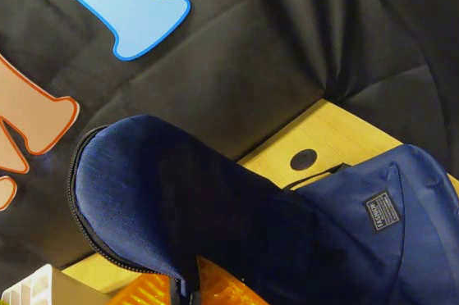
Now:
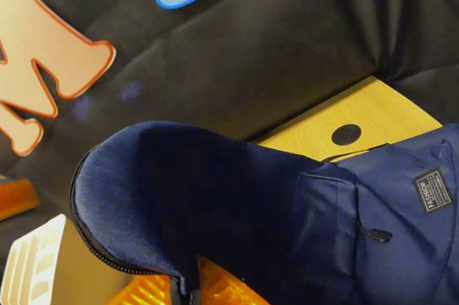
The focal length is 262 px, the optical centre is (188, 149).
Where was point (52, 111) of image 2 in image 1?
[23, 167]
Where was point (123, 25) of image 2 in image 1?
[84, 78]
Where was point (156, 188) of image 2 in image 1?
moved
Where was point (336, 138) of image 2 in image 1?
[294, 165]
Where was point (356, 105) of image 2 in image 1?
[310, 130]
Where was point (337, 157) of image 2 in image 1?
[295, 184]
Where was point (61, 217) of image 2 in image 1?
[48, 266]
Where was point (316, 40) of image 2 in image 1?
[265, 75]
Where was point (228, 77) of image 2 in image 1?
[188, 120]
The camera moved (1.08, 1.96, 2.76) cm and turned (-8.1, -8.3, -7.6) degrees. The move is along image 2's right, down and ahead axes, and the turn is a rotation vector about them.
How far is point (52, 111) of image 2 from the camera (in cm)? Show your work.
Match in image 1: (23, 167)
Lens distortion: too large to triangulate
Depth by eye ≈ 49.2 cm
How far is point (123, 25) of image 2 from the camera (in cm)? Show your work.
Match in image 1: (84, 78)
Lens distortion: too large to triangulate
Depth by eye ≈ 38.5 cm
